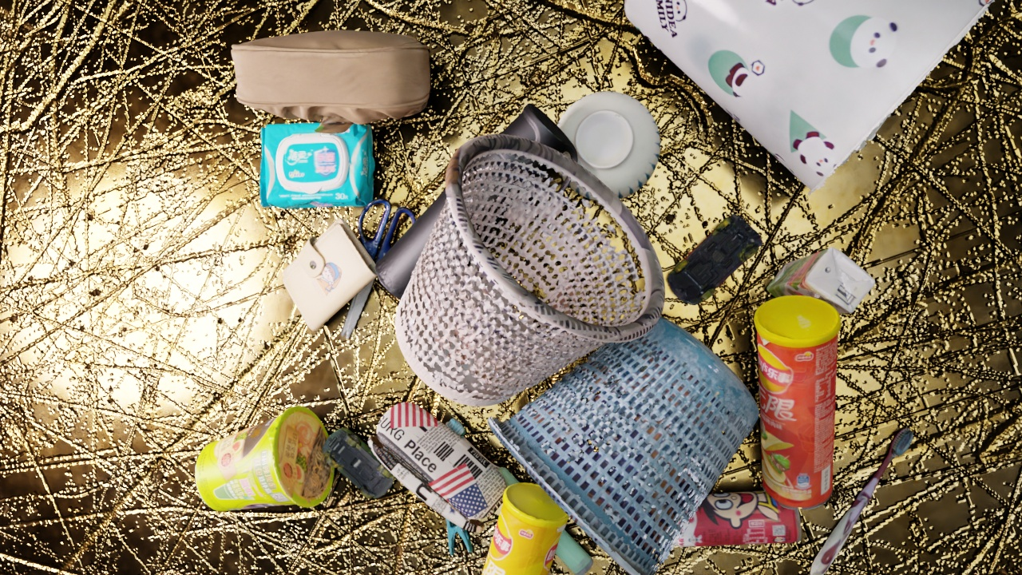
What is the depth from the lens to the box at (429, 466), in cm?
80.5
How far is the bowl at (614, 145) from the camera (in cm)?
77.2
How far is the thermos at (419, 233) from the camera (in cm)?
77.0
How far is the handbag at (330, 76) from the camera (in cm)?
77.9
